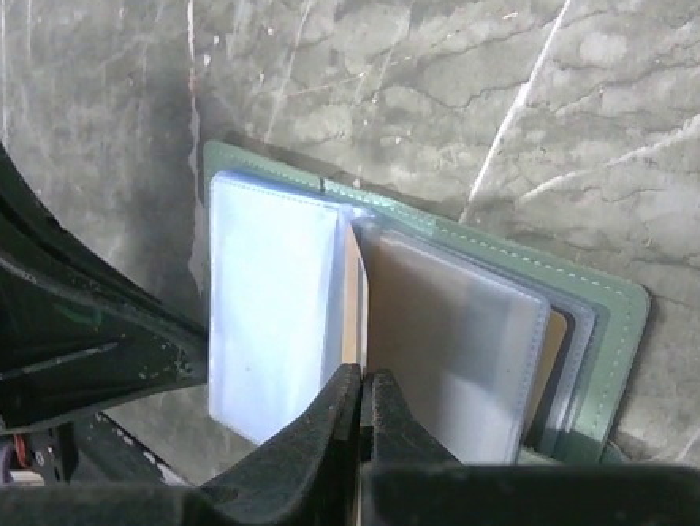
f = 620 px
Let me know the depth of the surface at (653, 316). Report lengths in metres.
0.135
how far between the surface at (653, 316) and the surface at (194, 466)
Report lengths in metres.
0.232
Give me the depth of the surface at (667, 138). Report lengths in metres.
0.127
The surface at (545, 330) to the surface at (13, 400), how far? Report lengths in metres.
0.184
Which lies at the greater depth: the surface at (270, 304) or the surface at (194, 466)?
surface at (194, 466)
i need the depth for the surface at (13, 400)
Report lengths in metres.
0.222
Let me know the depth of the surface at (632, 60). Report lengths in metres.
0.129
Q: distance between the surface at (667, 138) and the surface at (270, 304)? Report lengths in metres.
0.130
